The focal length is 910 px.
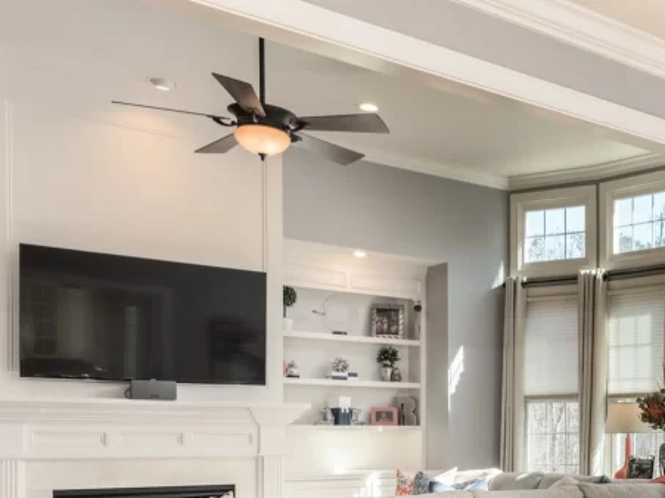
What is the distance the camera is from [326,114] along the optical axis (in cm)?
693

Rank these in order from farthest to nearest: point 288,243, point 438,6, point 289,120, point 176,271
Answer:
point 288,243 > point 176,271 > point 289,120 > point 438,6

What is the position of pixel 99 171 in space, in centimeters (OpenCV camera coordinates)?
(-159, -53, 616)

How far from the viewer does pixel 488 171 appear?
8710 mm

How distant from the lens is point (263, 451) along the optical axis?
6.59 meters

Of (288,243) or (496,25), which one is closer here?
(496,25)

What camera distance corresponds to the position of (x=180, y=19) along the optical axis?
515 cm

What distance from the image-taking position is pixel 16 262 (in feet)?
18.7

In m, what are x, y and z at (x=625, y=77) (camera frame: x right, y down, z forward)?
(1.27, -0.75, 3.97)

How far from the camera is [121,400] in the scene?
5833 mm

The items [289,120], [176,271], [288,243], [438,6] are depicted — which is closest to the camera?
[438,6]

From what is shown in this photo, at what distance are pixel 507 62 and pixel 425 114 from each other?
11.5 ft

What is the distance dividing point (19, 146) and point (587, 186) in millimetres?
5147

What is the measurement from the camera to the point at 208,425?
20.7ft

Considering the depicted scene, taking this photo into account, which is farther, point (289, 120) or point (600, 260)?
point (600, 260)

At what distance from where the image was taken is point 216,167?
22.1 ft

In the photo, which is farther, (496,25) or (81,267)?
(81,267)

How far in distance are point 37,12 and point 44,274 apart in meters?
1.65

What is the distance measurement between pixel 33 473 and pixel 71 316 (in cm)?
100

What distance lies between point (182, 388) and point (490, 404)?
345cm

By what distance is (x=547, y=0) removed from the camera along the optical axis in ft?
11.7

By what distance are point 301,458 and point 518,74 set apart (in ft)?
16.4

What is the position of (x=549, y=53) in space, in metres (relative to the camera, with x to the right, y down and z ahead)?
(0.87, -0.78, 3.66)
